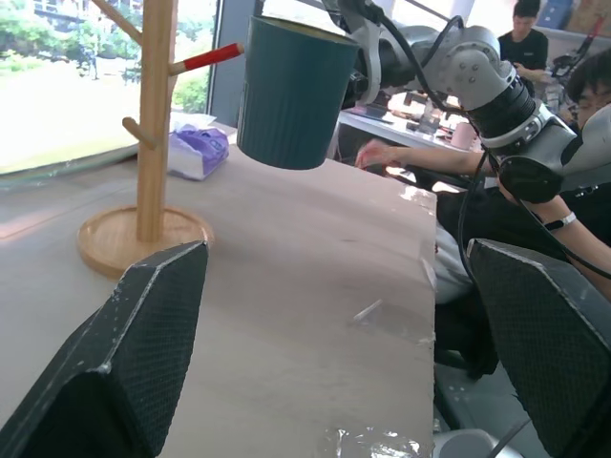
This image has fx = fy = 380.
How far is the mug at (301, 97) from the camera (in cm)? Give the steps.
Actual size ≈ 7.8 cm
Opposite edges: (245, 85), (340, 107)
Size in the image = √((340 - 245)² + (107 - 85)²) = 98 px
Distance from the camera = focal length × actual size / size in the image = 380 × 7.8 / 98 = 30.2 cm
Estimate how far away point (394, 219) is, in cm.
57.0
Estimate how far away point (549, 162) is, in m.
0.350
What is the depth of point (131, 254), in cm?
33.3
